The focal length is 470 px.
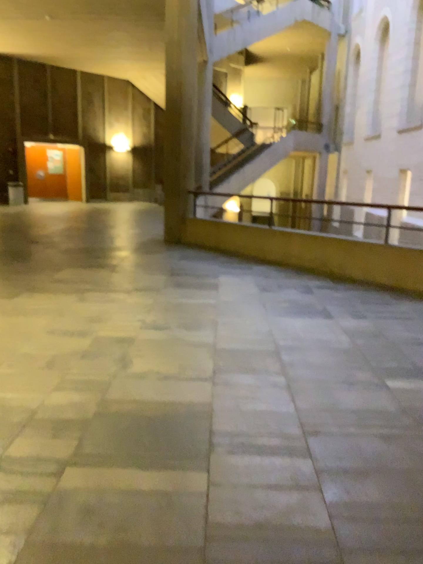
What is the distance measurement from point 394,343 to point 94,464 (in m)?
2.51

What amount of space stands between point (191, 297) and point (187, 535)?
3134 millimetres

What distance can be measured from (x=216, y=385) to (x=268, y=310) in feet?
5.53

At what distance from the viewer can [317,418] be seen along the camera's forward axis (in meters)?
2.43

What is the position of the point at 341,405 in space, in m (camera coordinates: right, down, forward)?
(0.71, 0.71, 2.58)

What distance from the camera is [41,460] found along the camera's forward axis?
2.02m

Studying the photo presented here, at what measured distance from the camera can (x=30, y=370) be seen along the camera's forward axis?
2.93 meters

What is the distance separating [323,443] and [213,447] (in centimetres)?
52

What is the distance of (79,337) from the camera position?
350 cm

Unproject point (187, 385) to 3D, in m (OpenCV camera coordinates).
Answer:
(-0.14, 0.64, 2.76)

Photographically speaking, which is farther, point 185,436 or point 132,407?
point 132,407

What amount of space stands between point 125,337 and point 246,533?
2.07 meters

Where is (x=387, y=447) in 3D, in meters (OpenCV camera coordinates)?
(0.82, 0.80, 2.20)

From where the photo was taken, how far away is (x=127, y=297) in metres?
4.58

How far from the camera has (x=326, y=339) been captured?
3646mm

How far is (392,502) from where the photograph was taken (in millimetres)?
1825

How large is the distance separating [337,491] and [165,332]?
2.01 m

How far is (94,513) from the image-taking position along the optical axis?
1.71 m

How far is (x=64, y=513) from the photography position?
1704 millimetres
